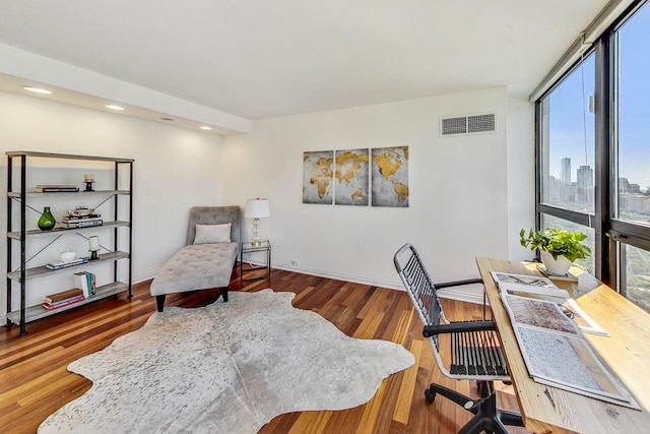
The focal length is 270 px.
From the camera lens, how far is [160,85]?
3.08 meters

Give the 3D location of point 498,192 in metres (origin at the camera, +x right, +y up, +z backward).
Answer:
(1.96, 0.28, -3.10)

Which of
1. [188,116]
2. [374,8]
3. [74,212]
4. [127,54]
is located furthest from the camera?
[188,116]

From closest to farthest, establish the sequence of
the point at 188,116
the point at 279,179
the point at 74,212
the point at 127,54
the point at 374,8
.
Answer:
the point at 374,8 → the point at 127,54 → the point at 74,212 → the point at 188,116 → the point at 279,179

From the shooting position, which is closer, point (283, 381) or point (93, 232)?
point (283, 381)

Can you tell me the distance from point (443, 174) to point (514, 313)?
236cm

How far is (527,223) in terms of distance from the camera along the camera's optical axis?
3342 mm

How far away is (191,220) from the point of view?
4.45 metres

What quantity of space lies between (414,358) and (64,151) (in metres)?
4.22

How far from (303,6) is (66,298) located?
360cm

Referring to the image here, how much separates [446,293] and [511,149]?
1921 millimetres

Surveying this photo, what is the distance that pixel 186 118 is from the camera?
12.0 ft

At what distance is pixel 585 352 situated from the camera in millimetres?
1003

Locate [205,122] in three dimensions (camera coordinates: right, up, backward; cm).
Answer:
(-171, 135, -391)

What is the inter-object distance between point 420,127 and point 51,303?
4.53 m

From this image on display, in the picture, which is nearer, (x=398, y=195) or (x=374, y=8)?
(x=374, y=8)

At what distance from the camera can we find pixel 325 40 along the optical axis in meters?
2.10

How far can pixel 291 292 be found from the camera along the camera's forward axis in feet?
11.8

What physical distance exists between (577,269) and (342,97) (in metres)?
2.85

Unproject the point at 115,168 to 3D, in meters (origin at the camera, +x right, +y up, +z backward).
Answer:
(-2.69, 0.63, -3.51)

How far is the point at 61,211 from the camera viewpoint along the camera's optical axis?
3.10m

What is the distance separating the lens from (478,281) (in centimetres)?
187
